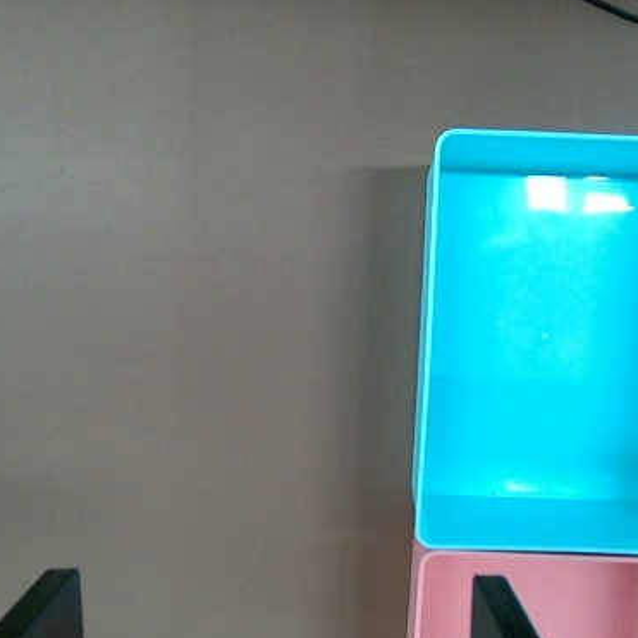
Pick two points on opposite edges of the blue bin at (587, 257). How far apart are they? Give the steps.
Physical size ≈ 32.4 cm
Edges: (575, 551), (595, 135)
Size in the image = √((595 − 575)² + (551 − 135)²) = 416 px
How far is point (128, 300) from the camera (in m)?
0.60
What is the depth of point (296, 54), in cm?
57.6
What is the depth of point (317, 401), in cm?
60.7
